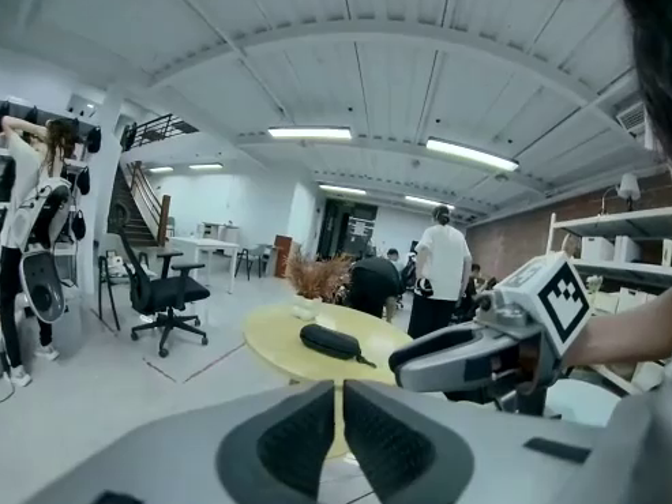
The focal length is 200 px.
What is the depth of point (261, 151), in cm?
396.7
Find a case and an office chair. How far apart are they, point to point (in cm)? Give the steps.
Case: at (327, 339), depth ≈ 50.4 cm
Office chair: at (168, 296), depth ≈ 121.9 cm
Offset across the image ≈ 119.5 cm
Depth offset = 121.9 - 50.4 = 71.5 cm
Straight-line distance = √(offset across the image² + depth offset²) = √(119.5² + 71.5²) = 139.3 cm
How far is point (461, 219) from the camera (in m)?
4.89
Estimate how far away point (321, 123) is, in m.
2.71
